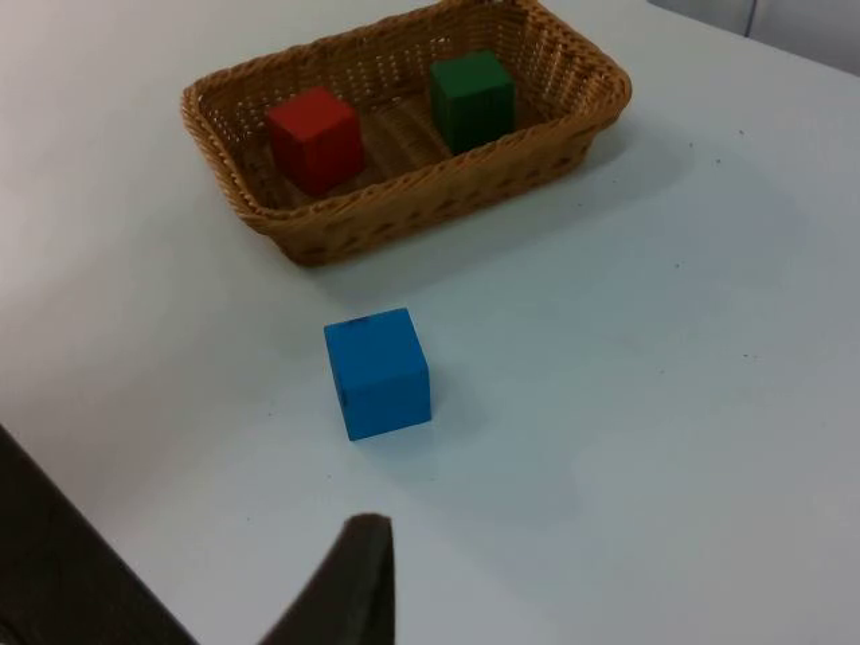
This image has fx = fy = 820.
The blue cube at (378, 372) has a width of 51mm.
